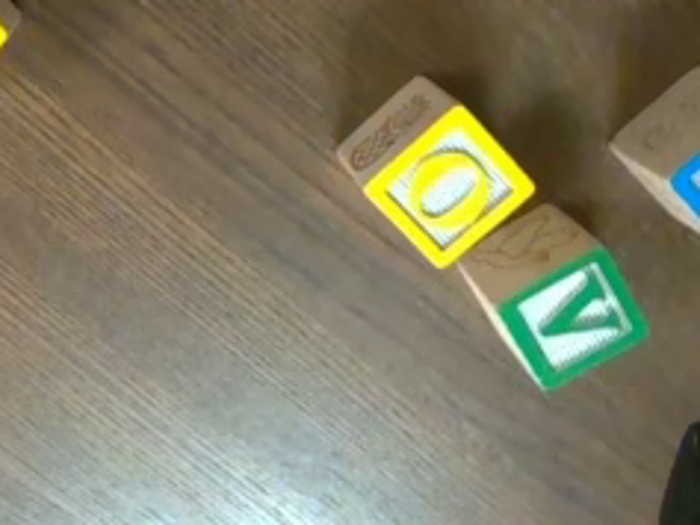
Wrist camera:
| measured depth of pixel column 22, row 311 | 0.256 metres |
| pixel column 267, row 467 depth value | 0.293 metres |
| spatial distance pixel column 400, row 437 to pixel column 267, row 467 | 0.040 metres |
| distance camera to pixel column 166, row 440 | 0.282 metres |
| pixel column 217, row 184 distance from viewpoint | 0.254 metres |
